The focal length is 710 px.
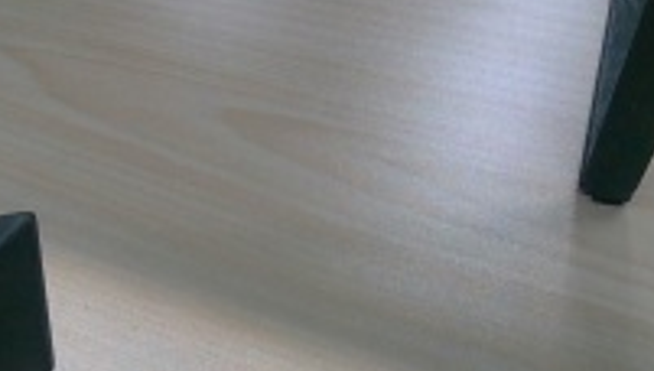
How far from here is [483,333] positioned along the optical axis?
4.02 inches

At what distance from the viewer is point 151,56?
156 mm

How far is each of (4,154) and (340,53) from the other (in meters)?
0.072

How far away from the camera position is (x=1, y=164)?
0.128 metres

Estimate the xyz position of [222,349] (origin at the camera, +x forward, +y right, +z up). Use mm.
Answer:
(99, -15, -23)

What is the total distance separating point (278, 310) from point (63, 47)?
3.55 inches

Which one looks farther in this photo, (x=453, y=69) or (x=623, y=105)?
(x=453, y=69)

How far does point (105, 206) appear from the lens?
0.393 ft

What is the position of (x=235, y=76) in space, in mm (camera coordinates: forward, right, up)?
(150, -19, 23)

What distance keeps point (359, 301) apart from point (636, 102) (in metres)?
0.050

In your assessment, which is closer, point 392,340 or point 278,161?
point 392,340

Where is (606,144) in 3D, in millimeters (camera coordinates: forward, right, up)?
(112, 44, 6)

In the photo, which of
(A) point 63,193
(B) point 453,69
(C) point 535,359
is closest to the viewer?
(C) point 535,359

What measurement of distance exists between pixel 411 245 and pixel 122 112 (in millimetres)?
65

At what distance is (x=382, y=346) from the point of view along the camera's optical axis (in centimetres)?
10.0

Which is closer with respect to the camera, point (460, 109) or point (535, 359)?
point (535, 359)

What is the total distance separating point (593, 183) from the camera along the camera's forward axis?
119 millimetres

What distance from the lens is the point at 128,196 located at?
0.400 ft

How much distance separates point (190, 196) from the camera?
122 mm

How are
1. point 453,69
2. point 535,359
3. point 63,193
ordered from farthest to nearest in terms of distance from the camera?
1. point 453,69
2. point 63,193
3. point 535,359

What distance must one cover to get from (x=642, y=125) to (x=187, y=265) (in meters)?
0.072

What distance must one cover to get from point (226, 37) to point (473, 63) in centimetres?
5.6

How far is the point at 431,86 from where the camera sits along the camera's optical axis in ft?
0.487
